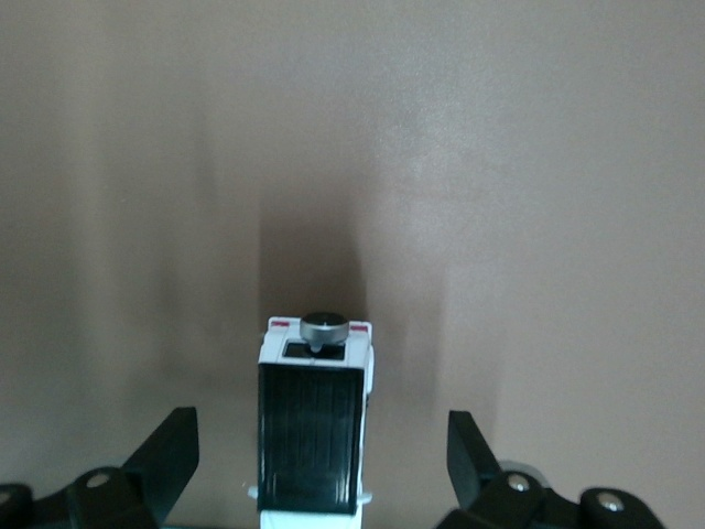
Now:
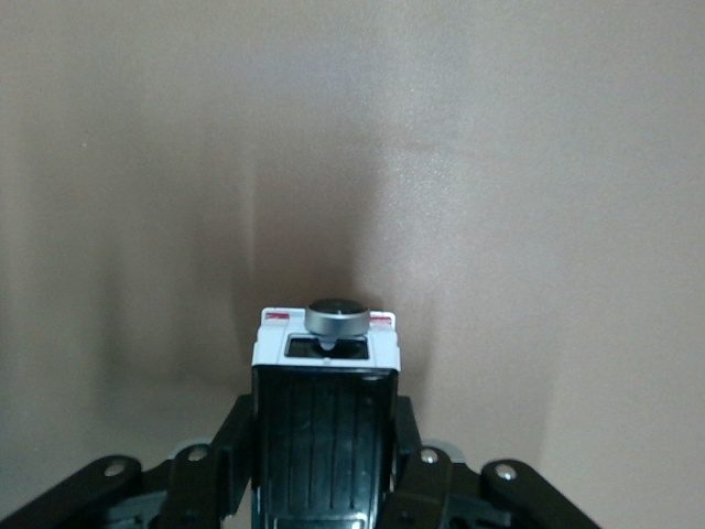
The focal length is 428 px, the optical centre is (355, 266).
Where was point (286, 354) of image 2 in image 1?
[284, 354]
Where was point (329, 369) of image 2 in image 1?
[314, 368]
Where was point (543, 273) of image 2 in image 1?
[491, 287]
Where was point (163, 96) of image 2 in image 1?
[188, 163]
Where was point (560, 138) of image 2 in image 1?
[498, 179]
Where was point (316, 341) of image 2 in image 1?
[307, 345]
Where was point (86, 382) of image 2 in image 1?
[138, 380]
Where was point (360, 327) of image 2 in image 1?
[341, 335]
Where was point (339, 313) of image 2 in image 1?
[325, 325]
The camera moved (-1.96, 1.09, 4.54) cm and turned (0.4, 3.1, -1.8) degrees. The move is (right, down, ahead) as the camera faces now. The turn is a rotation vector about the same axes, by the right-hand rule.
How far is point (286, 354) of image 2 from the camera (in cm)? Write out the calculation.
Match in image 1: (284, 354)
Lens distortion: small
Without the rotation = (284, 354) rotated by (-0.4, -3.1, 1.8) degrees = (257, 355)
Disparity in x = 257 - 286 = -29 px
Pixels from centre = 257 - 355 = -98 px
Depth = (focal length * move right - pixels from centre * move ahead) / disparity = (428 * (-1.96) - (-98) * 4.54) / (-29) = (-838.88 - (-444.92)) / (-29) = -393.96 / (-29) = 13.6 cm
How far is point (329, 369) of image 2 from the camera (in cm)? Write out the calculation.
Match in image 1: (314, 368)
Lens distortion: small
Without the rotation = (314, 368) rotated by (-0.4, -3.1, 1.8) degrees = (287, 370)
Disparity in x = 287 - 329 = -42 px
Pixels from centre = 287 - 355 = -68 px
Depth = (focal length * move right - pixels from centre * move ahead) / disparity = (428 * (-1.96) - (-68) * 4.54) / (-42) = (-838.88 - (-308.72)) / (-42) = -530.16 / (-42) = 12.6 cm
